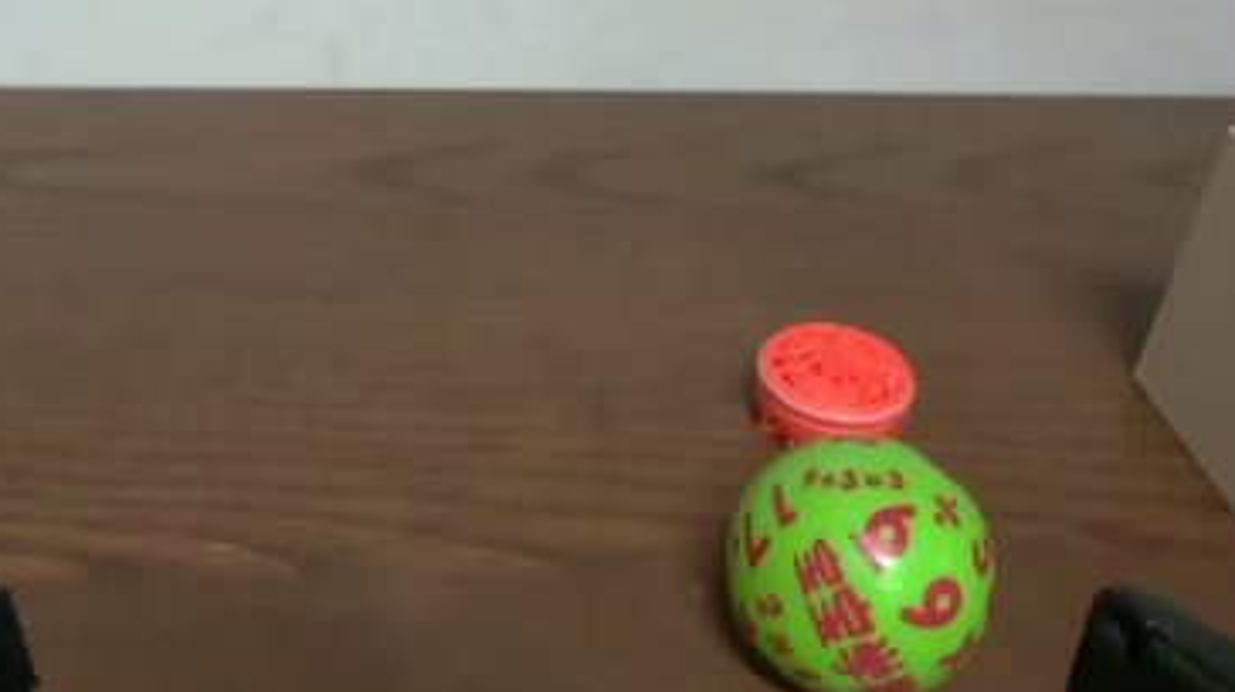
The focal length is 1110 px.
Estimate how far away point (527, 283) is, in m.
0.455
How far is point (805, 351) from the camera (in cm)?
37.7
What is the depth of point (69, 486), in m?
0.349
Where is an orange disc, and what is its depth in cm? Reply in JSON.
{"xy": [836, 374], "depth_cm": 36.7}
